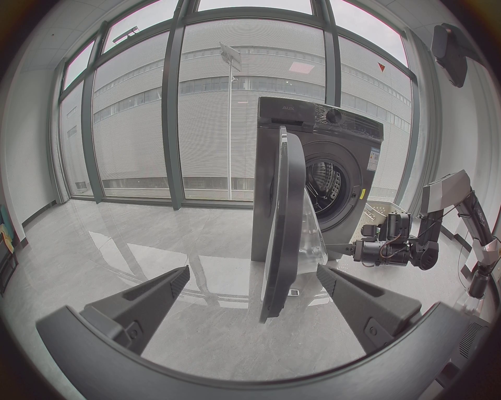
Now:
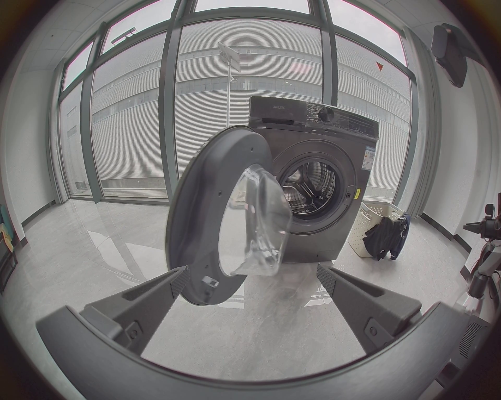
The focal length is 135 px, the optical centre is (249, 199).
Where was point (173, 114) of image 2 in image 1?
[177, 114]
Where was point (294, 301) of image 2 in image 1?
[301, 300]
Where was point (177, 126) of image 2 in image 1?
[179, 125]
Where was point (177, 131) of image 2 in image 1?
[179, 131]
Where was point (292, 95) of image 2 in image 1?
[296, 96]
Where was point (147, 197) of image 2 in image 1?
[149, 197]
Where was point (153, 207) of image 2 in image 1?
[156, 207]
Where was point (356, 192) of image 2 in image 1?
[361, 193]
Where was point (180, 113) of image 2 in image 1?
[180, 113]
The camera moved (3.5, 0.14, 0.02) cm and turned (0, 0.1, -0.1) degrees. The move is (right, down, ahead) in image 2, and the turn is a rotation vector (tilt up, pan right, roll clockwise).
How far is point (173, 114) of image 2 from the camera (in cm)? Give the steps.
Match in image 1: (177, 114)
Lens distortion: too large to triangulate
Depth by eye ≈ 106.0 cm
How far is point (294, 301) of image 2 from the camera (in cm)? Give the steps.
Match in image 1: (301, 300)
Lens distortion: too large to triangulate
Depth by eye ≈ 53.9 cm
